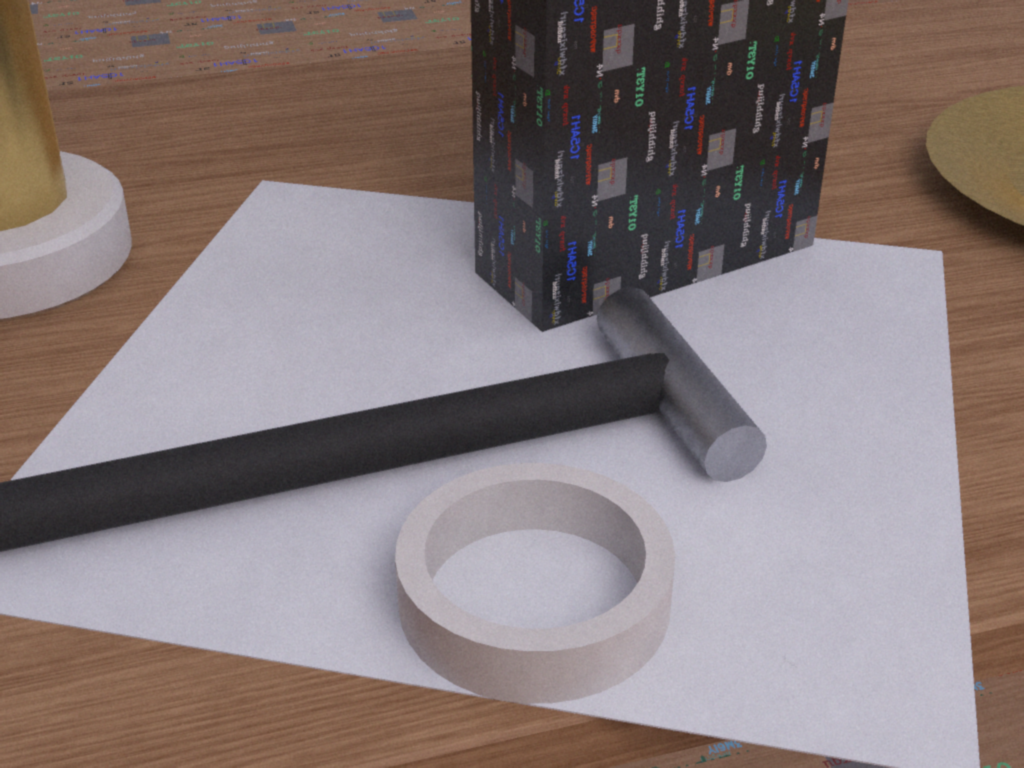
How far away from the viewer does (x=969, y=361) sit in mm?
605

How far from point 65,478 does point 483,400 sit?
0.160 meters

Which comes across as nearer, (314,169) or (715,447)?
(715,447)

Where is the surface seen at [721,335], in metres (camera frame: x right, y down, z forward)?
(0.096, -0.022, 0.621)

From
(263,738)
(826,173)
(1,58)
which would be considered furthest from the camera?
(826,173)

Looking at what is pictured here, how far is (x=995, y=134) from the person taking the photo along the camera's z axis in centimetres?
77.9

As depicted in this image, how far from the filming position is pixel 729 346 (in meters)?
0.613

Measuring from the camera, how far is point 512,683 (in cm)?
43.5

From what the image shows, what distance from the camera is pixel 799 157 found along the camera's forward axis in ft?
2.138

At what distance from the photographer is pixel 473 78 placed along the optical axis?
60.7 cm

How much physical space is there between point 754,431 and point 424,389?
146mm

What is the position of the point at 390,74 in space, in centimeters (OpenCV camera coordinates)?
(-7.9, -20.1, 87.9)

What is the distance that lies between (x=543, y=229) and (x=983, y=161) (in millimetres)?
300

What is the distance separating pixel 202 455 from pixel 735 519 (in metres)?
0.202

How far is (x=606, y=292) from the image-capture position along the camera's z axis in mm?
630

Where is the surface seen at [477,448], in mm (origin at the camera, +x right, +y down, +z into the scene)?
(-14, 26, 540)

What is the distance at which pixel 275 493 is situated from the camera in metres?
0.521

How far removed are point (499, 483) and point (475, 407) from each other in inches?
1.92

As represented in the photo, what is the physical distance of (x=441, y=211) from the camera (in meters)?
0.721

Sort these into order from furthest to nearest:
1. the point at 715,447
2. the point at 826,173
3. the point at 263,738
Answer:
the point at 826,173 → the point at 715,447 → the point at 263,738

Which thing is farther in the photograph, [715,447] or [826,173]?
[826,173]

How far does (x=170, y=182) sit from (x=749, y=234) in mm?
320

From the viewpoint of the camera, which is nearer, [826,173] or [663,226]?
[663,226]
